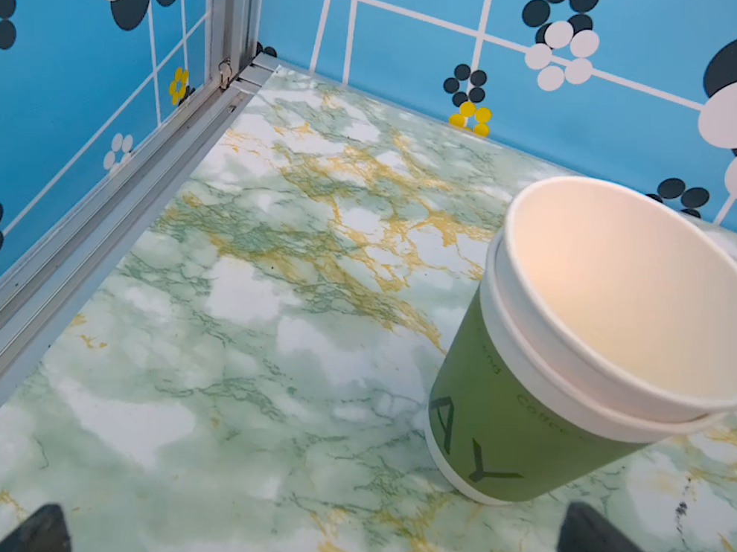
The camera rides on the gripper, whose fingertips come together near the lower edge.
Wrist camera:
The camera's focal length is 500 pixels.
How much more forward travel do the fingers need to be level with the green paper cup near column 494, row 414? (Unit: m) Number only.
0.079
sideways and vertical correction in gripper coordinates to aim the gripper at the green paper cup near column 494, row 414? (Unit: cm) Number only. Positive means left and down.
[-7.2, 4.9]
